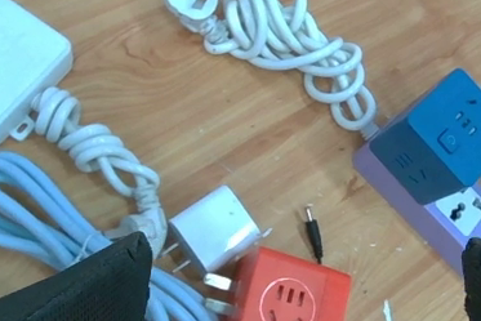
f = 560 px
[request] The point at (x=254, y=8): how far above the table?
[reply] approximately 4.1 centimetres
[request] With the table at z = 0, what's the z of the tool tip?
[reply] approximately 22.0 centimetres
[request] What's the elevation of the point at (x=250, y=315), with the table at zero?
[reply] approximately 5.9 centimetres
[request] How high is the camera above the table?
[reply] approximately 35.9 centimetres
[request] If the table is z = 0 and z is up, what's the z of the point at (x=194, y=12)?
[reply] approximately 4.0 centimetres
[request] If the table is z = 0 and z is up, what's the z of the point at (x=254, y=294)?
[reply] approximately 5.9 centimetres
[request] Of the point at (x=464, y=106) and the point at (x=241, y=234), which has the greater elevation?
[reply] the point at (x=464, y=106)
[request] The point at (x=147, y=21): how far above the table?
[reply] approximately 0.0 centimetres
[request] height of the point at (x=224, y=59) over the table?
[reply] approximately 0.0 centimetres
